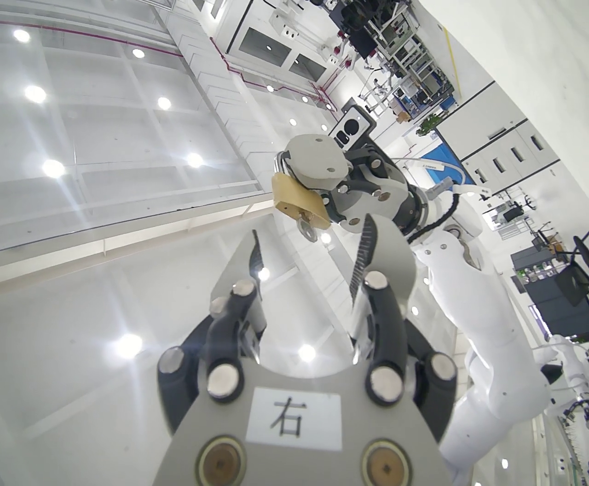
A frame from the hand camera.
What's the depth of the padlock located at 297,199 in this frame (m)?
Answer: 0.16
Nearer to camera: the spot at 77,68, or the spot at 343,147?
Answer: spot at 343,147
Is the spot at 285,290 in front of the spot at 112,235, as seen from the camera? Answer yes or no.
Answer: No.
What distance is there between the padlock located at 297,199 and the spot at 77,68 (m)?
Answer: 5.67
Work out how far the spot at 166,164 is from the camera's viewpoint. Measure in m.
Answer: 3.69
